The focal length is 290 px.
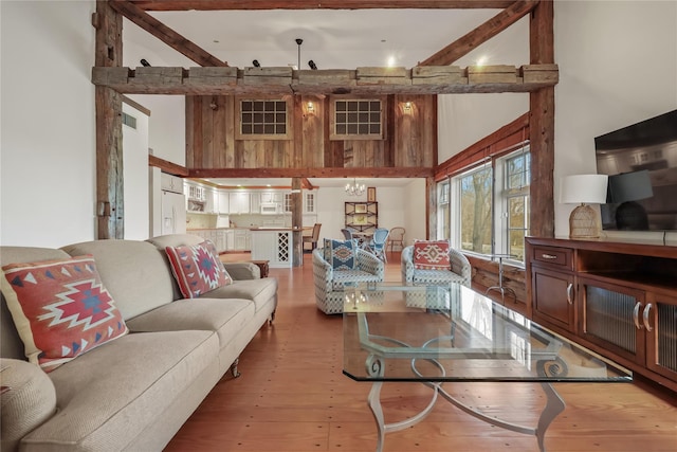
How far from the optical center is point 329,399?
5.56 ft

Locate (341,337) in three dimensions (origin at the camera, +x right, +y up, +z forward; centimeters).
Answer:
(2, -98, 259)

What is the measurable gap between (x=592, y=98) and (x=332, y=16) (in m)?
3.11

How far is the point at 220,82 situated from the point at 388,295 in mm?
2657

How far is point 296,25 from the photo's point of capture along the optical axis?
13.4ft

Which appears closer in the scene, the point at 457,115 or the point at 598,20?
the point at 598,20

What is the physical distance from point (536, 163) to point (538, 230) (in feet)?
2.26

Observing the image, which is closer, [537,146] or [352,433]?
[352,433]

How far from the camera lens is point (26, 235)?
229 cm

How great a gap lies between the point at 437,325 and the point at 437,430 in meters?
0.75

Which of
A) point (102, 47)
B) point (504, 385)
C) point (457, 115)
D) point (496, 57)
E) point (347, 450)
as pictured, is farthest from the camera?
point (457, 115)

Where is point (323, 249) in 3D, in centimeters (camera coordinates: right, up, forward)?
(-20, -30, 377)

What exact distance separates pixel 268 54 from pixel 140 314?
454cm

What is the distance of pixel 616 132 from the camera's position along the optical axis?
2.21 metres

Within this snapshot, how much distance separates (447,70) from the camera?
9.70 feet

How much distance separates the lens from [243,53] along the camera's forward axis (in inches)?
190

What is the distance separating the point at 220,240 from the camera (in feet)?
29.5

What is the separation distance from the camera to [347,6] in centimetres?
315

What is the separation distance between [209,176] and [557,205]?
20.9 ft

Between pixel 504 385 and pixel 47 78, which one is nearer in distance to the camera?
pixel 504 385

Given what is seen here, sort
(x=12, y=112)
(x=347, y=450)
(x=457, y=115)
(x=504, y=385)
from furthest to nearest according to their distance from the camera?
(x=457, y=115) → (x=12, y=112) → (x=504, y=385) → (x=347, y=450)

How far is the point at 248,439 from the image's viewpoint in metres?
1.40

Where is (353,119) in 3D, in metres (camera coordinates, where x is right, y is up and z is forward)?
(0.35, 2.41, 6.65)
